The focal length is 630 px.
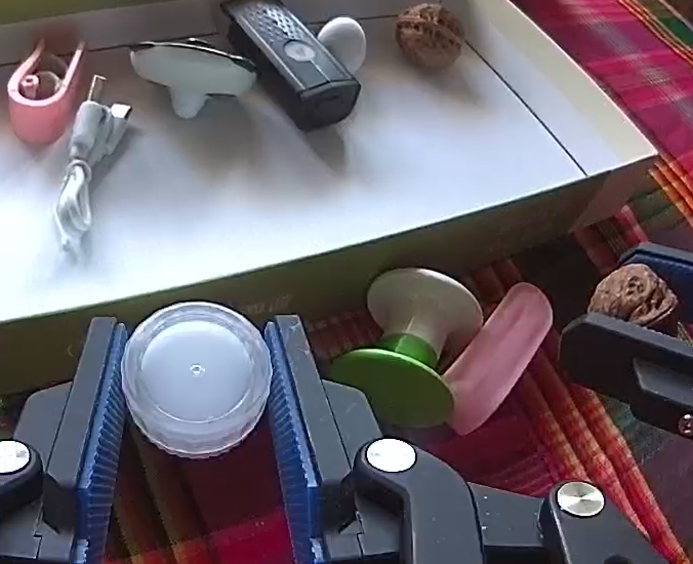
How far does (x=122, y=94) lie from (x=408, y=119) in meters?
0.113

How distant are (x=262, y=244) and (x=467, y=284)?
0.069m

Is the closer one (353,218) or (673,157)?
(353,218)

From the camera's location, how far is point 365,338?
187 millimetres

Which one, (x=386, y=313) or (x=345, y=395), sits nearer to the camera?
(x=345, y=395)

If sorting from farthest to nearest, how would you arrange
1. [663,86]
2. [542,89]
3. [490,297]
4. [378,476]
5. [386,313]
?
[663,86], [542,89], [490,297], [386,313], [378,476]

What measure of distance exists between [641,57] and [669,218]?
14.2cm

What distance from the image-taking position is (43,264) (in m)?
0.169

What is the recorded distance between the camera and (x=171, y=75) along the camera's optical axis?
0.645 ft

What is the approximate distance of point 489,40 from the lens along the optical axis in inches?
11.08

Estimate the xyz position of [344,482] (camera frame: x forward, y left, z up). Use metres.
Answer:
(0.081, -0.001, -0.027)

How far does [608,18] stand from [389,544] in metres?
0.396

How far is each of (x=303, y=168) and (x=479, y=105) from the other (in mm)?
95

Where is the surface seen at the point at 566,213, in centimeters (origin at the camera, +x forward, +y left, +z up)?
(21.4, -7.8, 2.1)

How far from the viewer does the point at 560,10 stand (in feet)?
1.170

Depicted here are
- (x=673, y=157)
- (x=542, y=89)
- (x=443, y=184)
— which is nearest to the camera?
(x=443, y=184)

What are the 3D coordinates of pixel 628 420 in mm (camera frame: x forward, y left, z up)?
(194, -96, -48)

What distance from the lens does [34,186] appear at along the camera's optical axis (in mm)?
183

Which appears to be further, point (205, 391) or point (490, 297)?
point (490, 297)

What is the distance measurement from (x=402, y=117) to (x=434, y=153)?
0.021 metres

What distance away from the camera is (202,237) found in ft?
0.625

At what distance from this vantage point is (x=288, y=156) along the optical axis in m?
0.219

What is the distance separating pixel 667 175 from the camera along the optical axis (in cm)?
28.0
